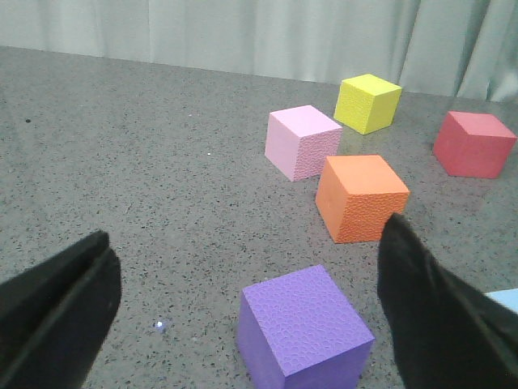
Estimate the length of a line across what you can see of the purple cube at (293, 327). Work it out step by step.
Actual size ≈ 8.3 cm
Edge pixels: (238, 327), (366, 327)
Apparent size = 366 - 238 = 128 px
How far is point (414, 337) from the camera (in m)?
0.088
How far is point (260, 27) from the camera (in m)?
0.672
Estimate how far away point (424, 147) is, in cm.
55.1
